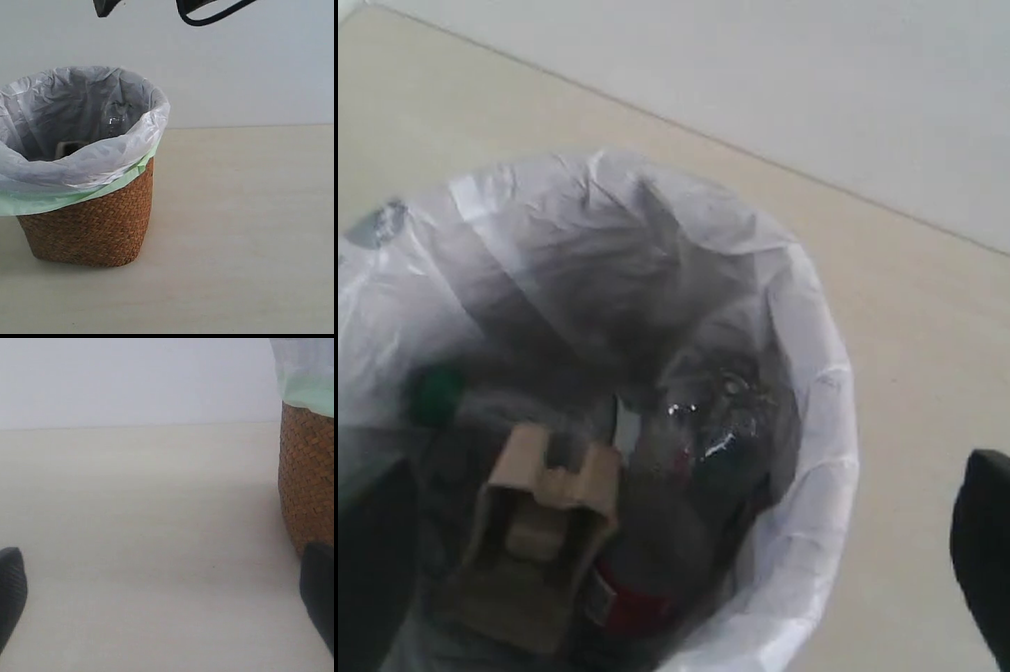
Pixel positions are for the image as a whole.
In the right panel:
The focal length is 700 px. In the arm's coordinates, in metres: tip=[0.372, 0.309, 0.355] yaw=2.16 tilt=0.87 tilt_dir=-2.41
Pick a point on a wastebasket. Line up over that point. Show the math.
Wastebasket: at (816, 430)
Where the gripper would land: (742, 596)
Offset right in the image ≈ 0.026 m
Offset up in the image ≈ 0.052 m
Image right, in the arm's axes = (cos(yaw), sin(yaw)) = (cos(2.16), sin(2.16)) = (-0.556, 0.831)
Image up, in the arm's axes = (-sin(yaw), cos(yaw)) = (-0.831, -0.556)
Move = offset right × image right + offset up × image up = 0.026 × (-0.556, 0.831) + 0.052 × (-0.831, -0.556) = (-0.058, -0.007) m
Goal = tip + move = (0.372, 0.309) + (-0.058, -0.007) = (0.314, 0.302) m
Length of the move = √((-0.058)² + (-0.007)²) = 0.058 m
Lined up before the move (within 0.02 m)? 0.058 ≥ 0.02, so no
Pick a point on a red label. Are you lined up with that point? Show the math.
Red label: at (644, 598)
Where the gripper would land: (742, 596)
Offset right in the image ≈ -0.057 m
Offset up in the image ≈ 0.017 m
Image right, in the arm's axes = (cos(yaw), sin(yaw)) = (cos(2.16), sin(2.16)) = (-0.556, 0.831)
Image up, in the arm's axes = (-sin(yaw), cos(yaw)) = (-0.831, -0.556)
Move = offset right × image right + offset up × image up = -0.057 × (-0.556, 0.831) + 0.017 × (-0.831, -0.556) = (0.018, -0.057) m
Goal = tip + move = (0.372, 0.309) + (0.018, -0.057) = (0.390, 0.252) m
Length of the move = √(0.018² + (-0.057)²) = 0.060 m
Lined up (within 0.02 m)? 0.060 ≥ 0.02, so no
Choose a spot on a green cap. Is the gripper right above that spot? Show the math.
Green cap: at (438, 393)
Where the gripper would land: (742, 596)
Offset right in the image ≈ -0.167 m
Offset up in the image ≈ 0.115 m
Image right, in the arm's axes = (cos(yaw), sin(yaw)) = (cos(2.16), sin(2.16)) = (-0.556, 0.831)
Image up, in the arm's axes = (-sin(yaw), cos(yaw)) = (-0.831, -0.556)
Move = offset right × image right + offset up × image up = -0.167 × (-0.556, 0.831) + 0.115 × (-0.831, -0.556) = (-0.003, -0.203) m
Goal = tip + move = (0.372, 0.309) + (-0.003, -0.203) = (0.369, 0.106) m
Length of the move = √((-0.003)² + (-0.203)²) = 0.203 m
Lined up (within 0.02 m)? 0.203 ≥ 0.02, so no
